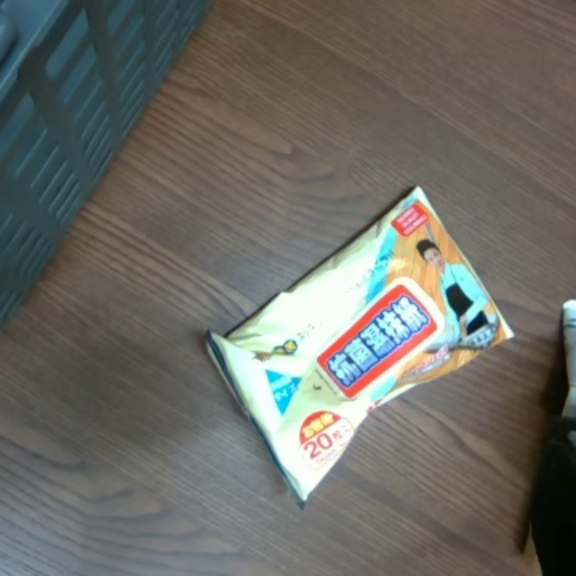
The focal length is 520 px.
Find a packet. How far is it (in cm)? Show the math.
Pixel: (384, 320)
Endpoints: (252, 420), (470, 268)
Size in the image = √((470 − 252)² + (420 − 268)²) = 266 px
Real size ≈ 19.6 cm
Distance from the camera = focal length × real size ÷ size in the image = 520 × 19.6 ÷ 266 = 38.3 cm
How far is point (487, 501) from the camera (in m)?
0.405
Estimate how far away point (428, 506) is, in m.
0.399
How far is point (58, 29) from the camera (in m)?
0.168
